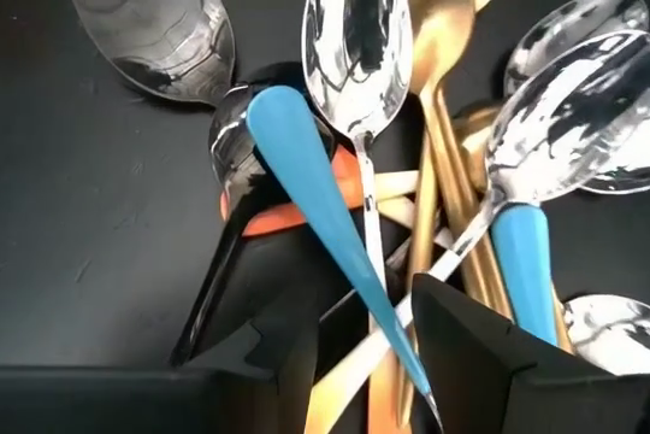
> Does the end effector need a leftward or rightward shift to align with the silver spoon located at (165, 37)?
left
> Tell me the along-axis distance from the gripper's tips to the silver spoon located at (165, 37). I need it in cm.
2.7 cm
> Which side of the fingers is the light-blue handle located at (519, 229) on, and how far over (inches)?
1.7 in right
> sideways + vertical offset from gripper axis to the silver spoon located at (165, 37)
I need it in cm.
5.8 cm left, 6.7 cm up
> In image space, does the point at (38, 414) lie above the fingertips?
no
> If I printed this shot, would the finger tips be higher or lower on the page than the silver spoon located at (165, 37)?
lower
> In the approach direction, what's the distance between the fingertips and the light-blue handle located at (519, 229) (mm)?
6 mm
